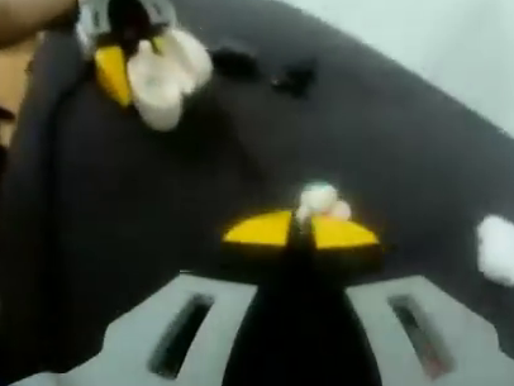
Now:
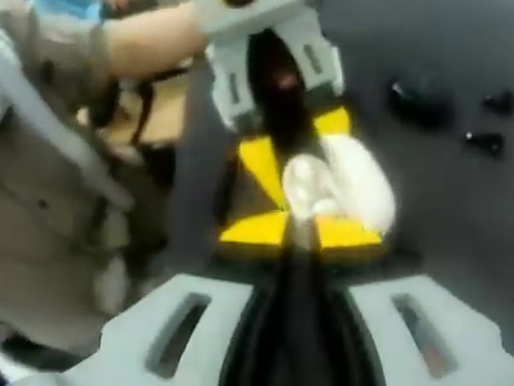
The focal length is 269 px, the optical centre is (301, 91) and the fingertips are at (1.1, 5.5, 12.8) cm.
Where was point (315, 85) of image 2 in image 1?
[157, 22]
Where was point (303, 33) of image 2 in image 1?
out of view
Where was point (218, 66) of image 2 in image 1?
[86, 7]
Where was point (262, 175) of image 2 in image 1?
[111, 69]
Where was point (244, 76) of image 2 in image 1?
[105, 14]
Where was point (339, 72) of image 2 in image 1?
[174, 19]
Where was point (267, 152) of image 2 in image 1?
[118, 54]
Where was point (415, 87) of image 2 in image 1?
[232, 46]
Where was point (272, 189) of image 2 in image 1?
[117, 77]
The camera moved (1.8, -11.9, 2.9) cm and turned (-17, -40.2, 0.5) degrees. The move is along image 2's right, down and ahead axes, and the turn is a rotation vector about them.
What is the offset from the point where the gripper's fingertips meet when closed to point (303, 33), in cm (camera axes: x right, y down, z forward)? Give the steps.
In image 1: out of view, so can't triangulate
Depth by eye ~ 19.4 cm
Right of the camera = (x - centre x) * depth / focal length = (303 - 301) * 19.4 / 269 = 0.1 cm
Down from the camera = (y - centre y) * depth / focal length = (33 - 91) * 19.4 / 269 = -4.2 cm
Offset = (right, down, depth) - fingertips = (0.1, -4.2, 19.4) - (1.1, 5.5, 12.8) = (-1.0, -9.7, 6.6) cm
Would the fingertips close on that exact spot? no
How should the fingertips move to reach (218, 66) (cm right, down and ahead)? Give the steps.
In image 1: (86, 7)
Lens distortion: too large to triangulate
Depth by eye ~ 19.3 cm
Right of the camera ~ -6.2 cm
Down from the camera ~ -1.9 cm
Offset = (right, down, depth) - fingertips = (-6.2, -1.9, 19.3) - (1.1, 5.5, 12.8) = (-7.3, -7.4, 6.5) cm
Would the fingertips close on that exact spot? no
